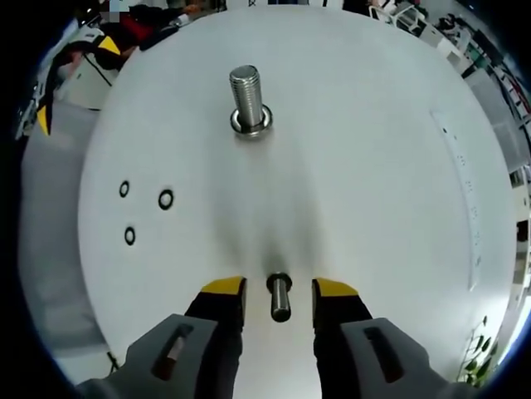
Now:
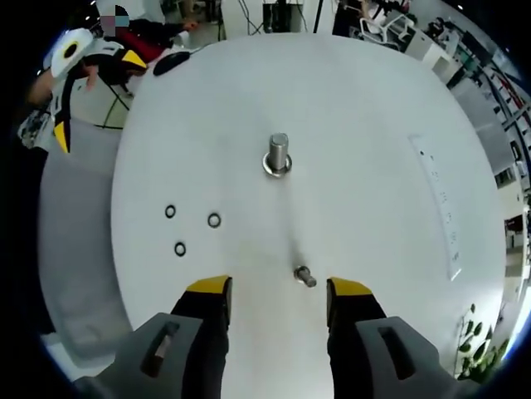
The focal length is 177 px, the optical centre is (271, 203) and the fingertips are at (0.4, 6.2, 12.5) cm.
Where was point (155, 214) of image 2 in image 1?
[112, 194]
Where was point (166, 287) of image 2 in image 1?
[118, 282]
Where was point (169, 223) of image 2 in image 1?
[122, 203]
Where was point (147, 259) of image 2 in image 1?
[102, 248]
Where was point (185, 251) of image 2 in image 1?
[134, 238]
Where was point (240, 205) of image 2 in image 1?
[199, 178]
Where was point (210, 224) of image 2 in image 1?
[161, 204]
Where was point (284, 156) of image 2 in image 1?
[257, 105]
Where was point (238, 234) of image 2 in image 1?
[195, 217]
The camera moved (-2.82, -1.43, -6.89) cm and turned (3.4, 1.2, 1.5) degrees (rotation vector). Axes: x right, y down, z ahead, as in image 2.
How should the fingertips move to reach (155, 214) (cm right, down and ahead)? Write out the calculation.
Match in image 1: (112, 194)
Lens distortion: too large to triangulate
Depth ≈ 21.0 cm
Right of the camera ≈ -16.4 cm
Down from the camera ≈ 1.6 cm
From the fingertips = (right, down, depth) − fingertips = (-16.4, 1.6, 21.0) − (0.4, 6.2, 12.5) = (-16.8, -4.6, 8.5) cm
If I closed now, would that point be between the fingertips? no
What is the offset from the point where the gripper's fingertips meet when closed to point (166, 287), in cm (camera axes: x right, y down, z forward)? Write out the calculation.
Match in image 1: (118, 282)
Lens distortion: too large to triangulate
Depth ≈ 18.6 cm
Right of the camera ≈ -14.1 cm
Down from the camera ≈ 11.2 cm
From the fingertips = (right, down, depth) − fingertips = (-14.1, 11.2, 18.6) − (0.4, 6.2, 12.5) = (-14.5, 5.0, 6.1) cm
If I closed now, would that point be between the fingertips? no
